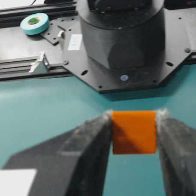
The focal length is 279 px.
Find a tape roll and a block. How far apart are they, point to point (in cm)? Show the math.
Tape roll: at (35, 22), depth ≈ 54.5 cm
Block: at (134, 131), depth ≈ 15.6 cm
Offset across the image ≈ 26.5 cm
Depth offset = 54.5 − 15.6 = 38.9 cm
Total distance = √(offset across the image² + depth offset²) = √(26.5² + 38.9²) = 47.1 cm
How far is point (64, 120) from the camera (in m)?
0.41
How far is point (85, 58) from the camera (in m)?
0.45
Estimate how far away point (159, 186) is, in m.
0.33
